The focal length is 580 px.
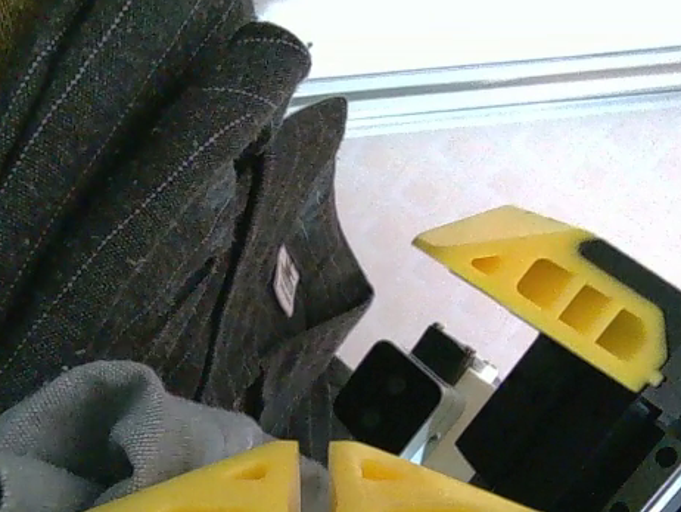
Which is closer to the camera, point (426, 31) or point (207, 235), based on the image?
point (207, 235)

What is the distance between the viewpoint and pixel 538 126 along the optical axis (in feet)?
1.706

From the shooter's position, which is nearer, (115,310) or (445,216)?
(115,310)

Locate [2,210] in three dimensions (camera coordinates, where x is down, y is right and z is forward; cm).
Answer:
(-0.7, -5.0, 8.3)

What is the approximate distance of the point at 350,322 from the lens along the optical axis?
0.917ft

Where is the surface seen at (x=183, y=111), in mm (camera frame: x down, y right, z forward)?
(-26, -29, 105)

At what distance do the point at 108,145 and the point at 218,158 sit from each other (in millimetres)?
20

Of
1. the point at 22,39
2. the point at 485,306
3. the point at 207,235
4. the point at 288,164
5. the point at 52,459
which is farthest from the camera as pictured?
the point at 485,306

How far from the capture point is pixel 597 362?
5.49 inches

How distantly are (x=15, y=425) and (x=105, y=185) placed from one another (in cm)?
4.6

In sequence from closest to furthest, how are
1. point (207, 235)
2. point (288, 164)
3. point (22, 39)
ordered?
point (22, 39)
point (207, 235)
point (288, 164)

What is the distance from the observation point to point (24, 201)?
0.281 feet

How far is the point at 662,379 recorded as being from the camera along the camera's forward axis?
14.2 cm

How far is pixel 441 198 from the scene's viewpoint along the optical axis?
503 mm

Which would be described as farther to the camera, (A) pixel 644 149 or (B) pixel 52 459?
(A) pixel 644 149

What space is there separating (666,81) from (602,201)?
0.111 metres

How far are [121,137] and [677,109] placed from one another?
55.8cm

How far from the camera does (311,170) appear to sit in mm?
189

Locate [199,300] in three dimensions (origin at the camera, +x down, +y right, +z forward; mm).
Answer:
(11, -34, 139)

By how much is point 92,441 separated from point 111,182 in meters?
0.046

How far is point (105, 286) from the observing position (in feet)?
0.302

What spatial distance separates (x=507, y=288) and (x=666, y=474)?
7.2cm

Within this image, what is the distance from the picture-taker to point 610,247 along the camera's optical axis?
0.140 meters
